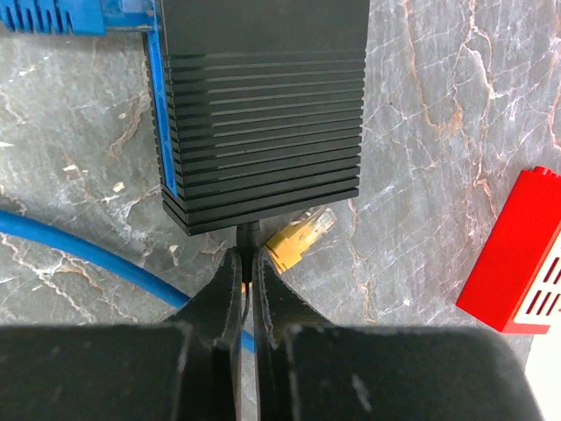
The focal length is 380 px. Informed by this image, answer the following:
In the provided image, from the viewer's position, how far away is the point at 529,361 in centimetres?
36.7

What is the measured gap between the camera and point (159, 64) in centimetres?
10.0

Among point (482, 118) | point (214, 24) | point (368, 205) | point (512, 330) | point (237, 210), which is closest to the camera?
point (214, 24)

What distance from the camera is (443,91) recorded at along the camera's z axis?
0.608 ft

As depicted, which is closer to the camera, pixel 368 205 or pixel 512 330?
pixel 368 205

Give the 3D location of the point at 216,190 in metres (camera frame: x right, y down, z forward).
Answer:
(-0.019, -0.006, 0.111)

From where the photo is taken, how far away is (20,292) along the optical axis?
4.62 inches

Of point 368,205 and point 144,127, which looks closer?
point 144,127

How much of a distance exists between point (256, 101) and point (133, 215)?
59 mm

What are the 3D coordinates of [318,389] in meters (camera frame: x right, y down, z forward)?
(0.003, 0.015, 0.031)

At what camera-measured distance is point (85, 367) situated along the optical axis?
0.031m

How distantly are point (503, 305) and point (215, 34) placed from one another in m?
0.230

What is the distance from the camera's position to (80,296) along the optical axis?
128 millimetres

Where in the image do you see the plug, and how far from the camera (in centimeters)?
(248, 233), 13.1 centimeters

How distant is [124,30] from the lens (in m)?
0.096

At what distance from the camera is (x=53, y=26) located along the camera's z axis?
3.50 inches

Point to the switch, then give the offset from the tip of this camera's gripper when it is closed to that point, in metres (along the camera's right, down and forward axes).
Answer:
(264,105), offset (0.008, -0.048, -0.039)

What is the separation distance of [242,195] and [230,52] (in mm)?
41

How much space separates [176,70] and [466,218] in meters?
0.198
